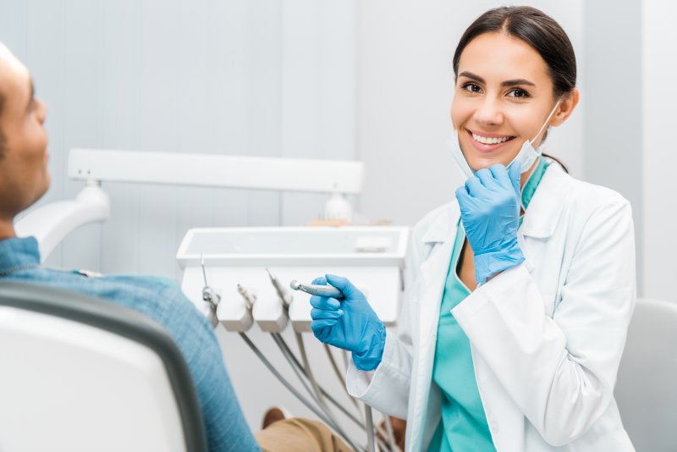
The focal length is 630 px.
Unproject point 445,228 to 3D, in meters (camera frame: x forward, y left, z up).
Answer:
(1.21, -0.21, -0.01)

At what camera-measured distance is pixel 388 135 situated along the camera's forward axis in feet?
6.41

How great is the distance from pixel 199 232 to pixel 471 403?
67 centimetres

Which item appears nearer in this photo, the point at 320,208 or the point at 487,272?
the point at 487,272

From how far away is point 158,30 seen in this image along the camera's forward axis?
1.80m

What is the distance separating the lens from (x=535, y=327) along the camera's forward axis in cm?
89

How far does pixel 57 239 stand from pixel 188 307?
0.98m

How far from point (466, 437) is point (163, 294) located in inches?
26.7

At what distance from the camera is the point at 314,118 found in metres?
1.79

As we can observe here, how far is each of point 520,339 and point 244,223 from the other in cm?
109

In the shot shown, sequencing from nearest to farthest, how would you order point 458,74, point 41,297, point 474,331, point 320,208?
point 41,297, point 474,331, point 458,74, point 320,208

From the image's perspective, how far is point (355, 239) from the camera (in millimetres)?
1277

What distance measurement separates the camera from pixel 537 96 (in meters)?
1.03

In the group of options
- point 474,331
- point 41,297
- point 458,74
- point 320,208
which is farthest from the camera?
point 320,208

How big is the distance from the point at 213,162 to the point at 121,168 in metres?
0.23

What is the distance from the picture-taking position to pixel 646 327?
43.2 inches

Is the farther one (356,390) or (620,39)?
(620,39)

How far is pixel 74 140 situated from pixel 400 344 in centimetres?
117

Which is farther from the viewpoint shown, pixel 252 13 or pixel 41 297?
pixel 252 13

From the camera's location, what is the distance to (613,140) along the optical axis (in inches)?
75.2

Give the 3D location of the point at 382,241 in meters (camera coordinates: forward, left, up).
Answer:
(1.25, -0.09, -0.03)

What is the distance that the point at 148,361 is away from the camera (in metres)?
0.45

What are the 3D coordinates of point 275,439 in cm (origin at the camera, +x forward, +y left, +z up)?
(120, 12, -41)
